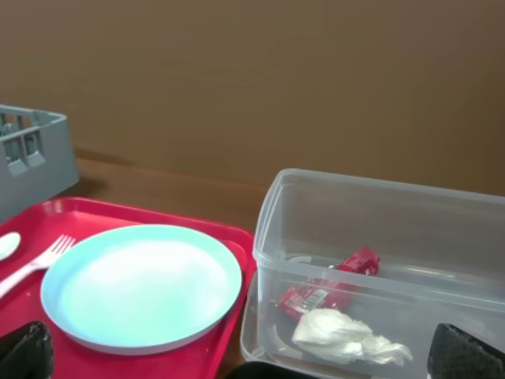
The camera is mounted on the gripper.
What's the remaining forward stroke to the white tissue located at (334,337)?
Roughly 6.1 inches.
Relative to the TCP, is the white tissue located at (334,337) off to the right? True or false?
True
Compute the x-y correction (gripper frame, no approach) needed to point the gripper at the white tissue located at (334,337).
Right 2.7 inches, down 5.8 inches.
